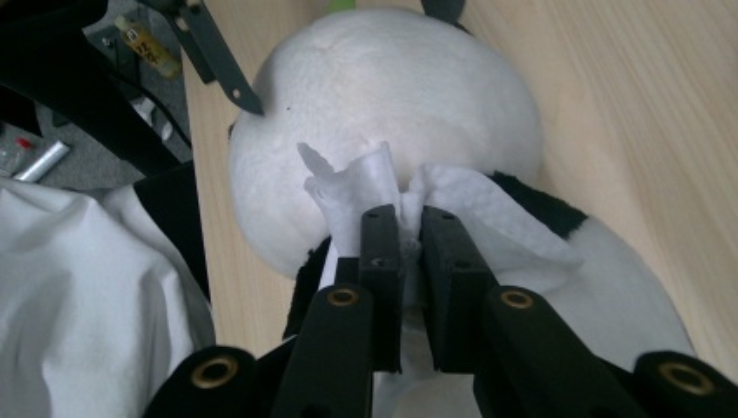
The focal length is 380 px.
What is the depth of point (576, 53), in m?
0.24
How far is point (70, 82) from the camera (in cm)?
35.9
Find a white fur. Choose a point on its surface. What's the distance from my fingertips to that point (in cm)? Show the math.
Where the fingertips would meet: pixel (398, 231), depth ≈ 11.2 cm
White fur: pixel (380, 75), depth ≈ 13.3 cm
Forward = object depth − fingertip depth = 13.3 − 11.2 = 2.1 cm
Right of the fingertips ≈ -0.5 cm
Down from the fingertips ≈ -5.3 cm
Distance = √(forward² + right² + down²) = √(2.1² + (-0.5)² + (-5.3)²) = 5.7 cm
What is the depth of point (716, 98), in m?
0.22
